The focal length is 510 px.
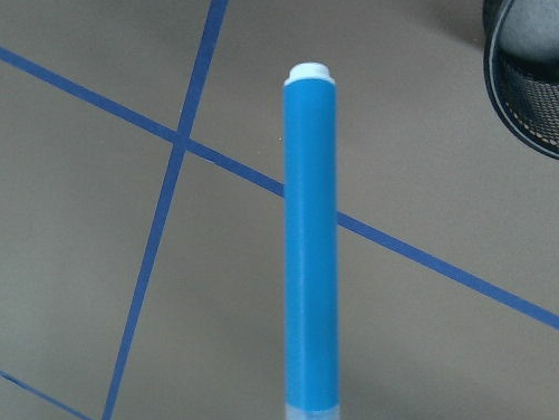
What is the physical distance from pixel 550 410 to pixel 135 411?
0.405 m

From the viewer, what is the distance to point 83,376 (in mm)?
558

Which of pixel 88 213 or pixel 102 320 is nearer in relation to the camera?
pixel 88 213

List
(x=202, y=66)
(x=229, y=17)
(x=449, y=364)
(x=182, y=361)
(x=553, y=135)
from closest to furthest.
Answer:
1. (x=553, y=135)
2. (x=229, y=17)
3. (x=202, y=66)
4. (x=449, y=364)
5. (x=182, y=361)

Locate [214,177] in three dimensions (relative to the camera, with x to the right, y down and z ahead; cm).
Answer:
(-4.8, -2.4, 37.7)

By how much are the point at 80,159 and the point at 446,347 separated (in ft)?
1.049

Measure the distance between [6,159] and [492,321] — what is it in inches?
15.96

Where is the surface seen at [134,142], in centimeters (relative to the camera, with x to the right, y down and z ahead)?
(-10.9, -5.1, 38.2)

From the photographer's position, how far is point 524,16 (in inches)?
10.61

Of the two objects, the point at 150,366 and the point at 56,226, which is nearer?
the point at 56,226

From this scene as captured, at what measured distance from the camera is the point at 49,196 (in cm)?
43.5

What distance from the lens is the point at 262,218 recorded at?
383 mm

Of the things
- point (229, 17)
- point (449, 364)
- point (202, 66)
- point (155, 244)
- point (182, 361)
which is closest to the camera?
point (229, 17)

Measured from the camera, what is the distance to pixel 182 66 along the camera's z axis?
340 millimetres

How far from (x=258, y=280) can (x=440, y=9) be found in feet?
0.779

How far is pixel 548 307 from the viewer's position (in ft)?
1.156

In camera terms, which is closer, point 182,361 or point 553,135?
point 553,135

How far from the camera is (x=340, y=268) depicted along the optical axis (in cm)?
38.6

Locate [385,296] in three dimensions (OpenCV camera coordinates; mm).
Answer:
(79, 65, 386)

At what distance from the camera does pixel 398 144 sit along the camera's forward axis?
1.066 feet

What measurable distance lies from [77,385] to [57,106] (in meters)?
0.336

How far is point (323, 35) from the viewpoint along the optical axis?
0.305 metres

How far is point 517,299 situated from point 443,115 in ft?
0.468
